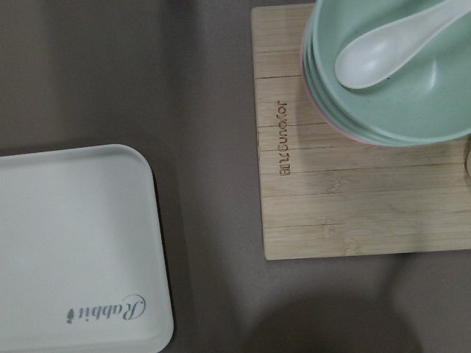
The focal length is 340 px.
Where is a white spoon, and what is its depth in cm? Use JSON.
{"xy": [380, 51], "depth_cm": 24.6}
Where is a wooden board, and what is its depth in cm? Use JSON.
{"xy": [342, 198], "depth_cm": 32.6}
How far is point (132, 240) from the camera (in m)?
0.35
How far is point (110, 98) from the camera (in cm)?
33.6
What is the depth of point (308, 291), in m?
0.35
